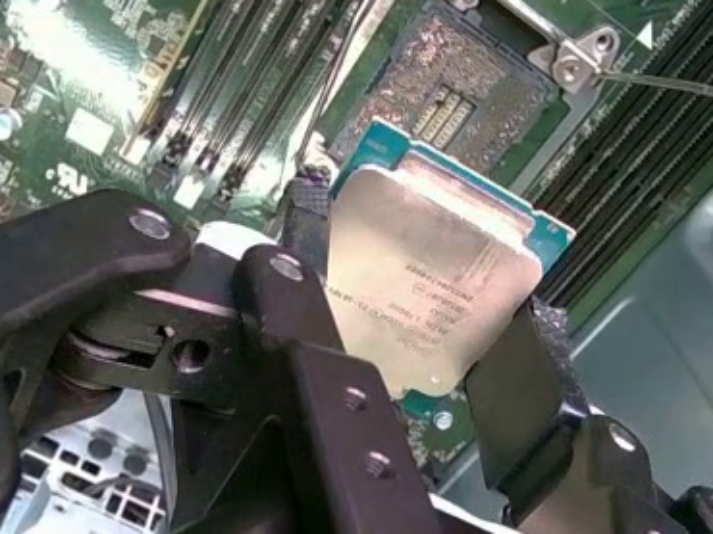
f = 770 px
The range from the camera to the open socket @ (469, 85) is 25 centimeters.
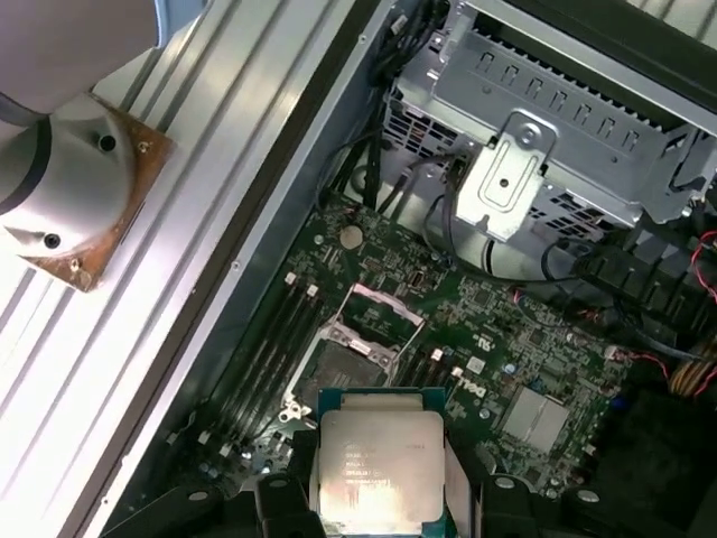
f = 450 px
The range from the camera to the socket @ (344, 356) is 37 centimeters.
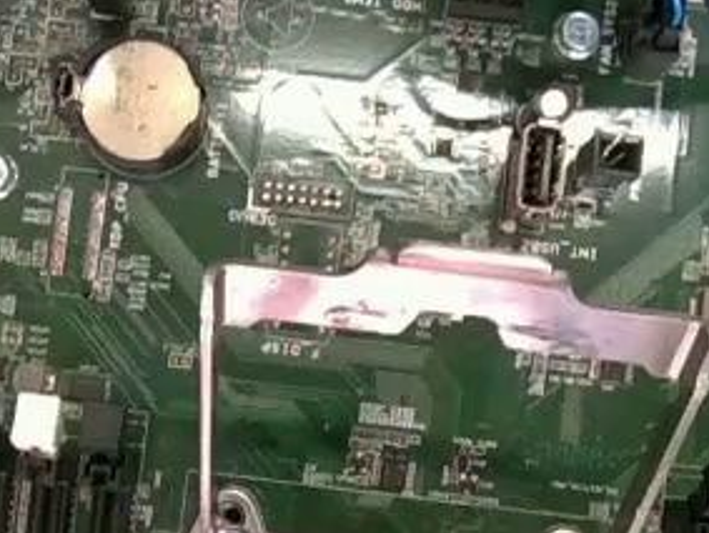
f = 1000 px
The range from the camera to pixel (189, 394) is 16 centimeters.
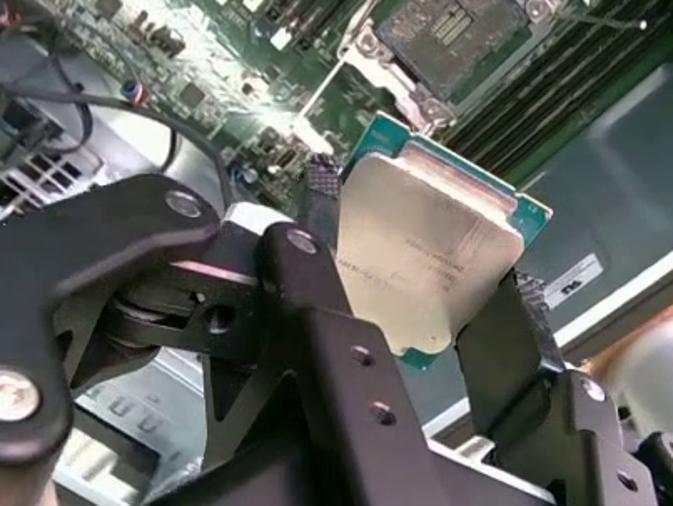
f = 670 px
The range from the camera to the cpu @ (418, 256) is 15 centimeters.
